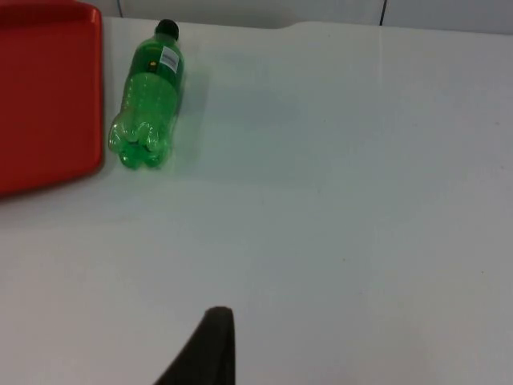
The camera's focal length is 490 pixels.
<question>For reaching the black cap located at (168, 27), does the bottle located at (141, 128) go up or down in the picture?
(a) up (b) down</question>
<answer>(a) up</answer>
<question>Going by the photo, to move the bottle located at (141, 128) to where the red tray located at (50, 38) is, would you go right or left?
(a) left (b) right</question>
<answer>(a) left</answer>
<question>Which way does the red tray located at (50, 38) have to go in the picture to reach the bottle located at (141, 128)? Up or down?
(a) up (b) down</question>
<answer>(b) down</answer>
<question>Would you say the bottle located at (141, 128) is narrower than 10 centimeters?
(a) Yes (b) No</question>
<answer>(a) Yes</answer>
